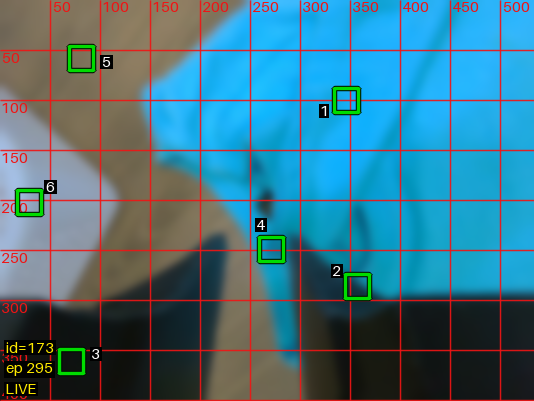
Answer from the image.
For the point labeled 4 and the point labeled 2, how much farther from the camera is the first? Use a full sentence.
The extra depth of the point labeled 4 over the point labeled 2 is 4.3 in.
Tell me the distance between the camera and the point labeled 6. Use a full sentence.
The estimated depth of the point labeled 6 from the camera is 5.7 in.
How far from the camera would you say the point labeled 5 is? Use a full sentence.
The distance from the camera to the point labeled 5 is 10.5 in.
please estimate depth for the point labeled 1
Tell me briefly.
The camera depth at the point labeled 1 is 7.2 in.
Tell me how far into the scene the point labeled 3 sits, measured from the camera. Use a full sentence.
Looking through the camera, the point labeled 3 is about 1.6 in away.
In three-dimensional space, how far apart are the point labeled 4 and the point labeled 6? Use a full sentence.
Measured in 3D, the distance from the point labeled 4 to the point labeled 6 is 4.8 in.
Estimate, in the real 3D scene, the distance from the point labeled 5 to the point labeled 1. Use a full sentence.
The point labeled 1 lies at a distance from the point labeled 5 of about 8.8 in.
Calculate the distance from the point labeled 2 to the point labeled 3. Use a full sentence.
As the crow flies, the point labeled 2 to the point labeled 3 is 2.6 in.
